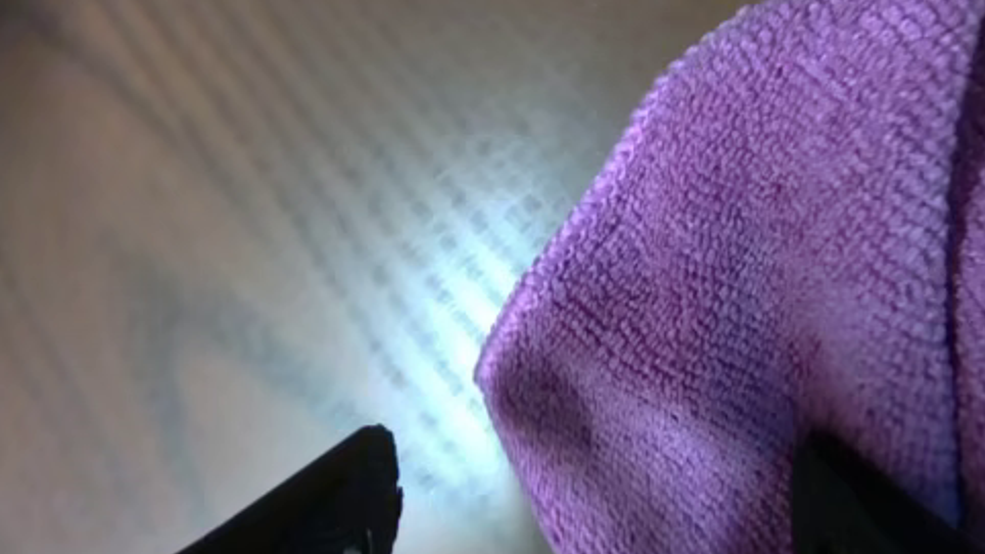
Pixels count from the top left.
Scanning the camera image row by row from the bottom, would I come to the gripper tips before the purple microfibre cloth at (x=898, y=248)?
Yes.
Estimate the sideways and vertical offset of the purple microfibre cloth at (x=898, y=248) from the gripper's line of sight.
To point right at the purple microfibre cloth at (x=898, y=248), I need to shift 1.7 in to the right and 1.2 in up.
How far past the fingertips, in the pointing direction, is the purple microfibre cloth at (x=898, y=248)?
Ignoring sideways offset, the purple microfibre cloth at (x=898, y=248) is ahead of the fingertips along the gripper's pointing direction by 0.5 in.
